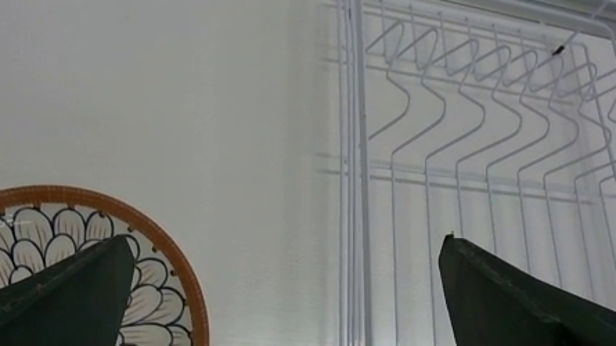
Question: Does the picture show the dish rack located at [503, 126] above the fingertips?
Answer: Yep.

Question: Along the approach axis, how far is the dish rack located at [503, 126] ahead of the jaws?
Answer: Approx. 29.6 centimetres.

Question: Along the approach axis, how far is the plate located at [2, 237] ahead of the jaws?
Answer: Approx. 11.8 centimetres.

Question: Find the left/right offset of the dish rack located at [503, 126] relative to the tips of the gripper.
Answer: 19.9 centimetres to the right, roughly.

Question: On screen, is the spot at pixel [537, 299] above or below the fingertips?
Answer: In the photo, the spot at pixel [537, 299] is below the fingertips.

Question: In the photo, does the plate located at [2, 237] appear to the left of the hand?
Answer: yep

